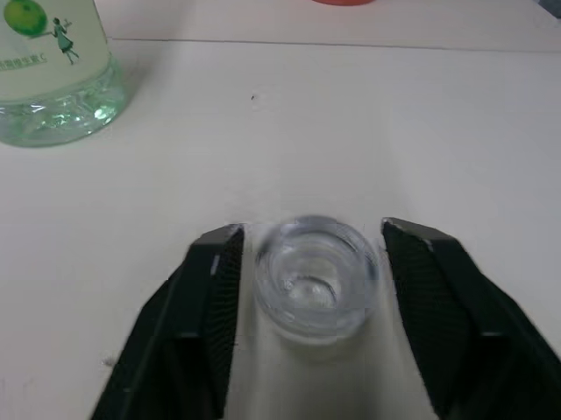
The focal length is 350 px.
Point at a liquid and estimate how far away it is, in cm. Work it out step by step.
Pixel: (63, 117)
Edge pixels: (55, 93), (74, 140)
Size in pixels = sqrt((74 - 55)^2 + (140 - 93)^2) = 51 px
Real size: about 2.1 cm
Depth = focal length * real size / size in pixels = 350 * 2.1 / 51 = 14.4 cm
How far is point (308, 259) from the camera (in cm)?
11.0
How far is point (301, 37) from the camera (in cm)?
22.3
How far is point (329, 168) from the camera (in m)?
0.139
